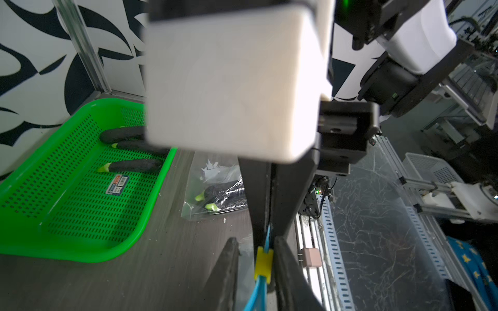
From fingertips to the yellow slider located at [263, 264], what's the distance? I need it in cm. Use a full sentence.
The yellow slider located at [263, 264] lies roughly 0.9 cm from the fingertips.
